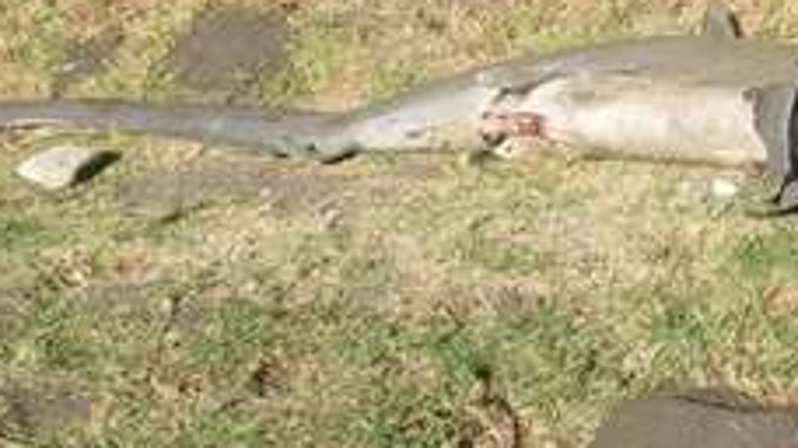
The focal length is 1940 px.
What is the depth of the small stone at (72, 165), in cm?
618.4
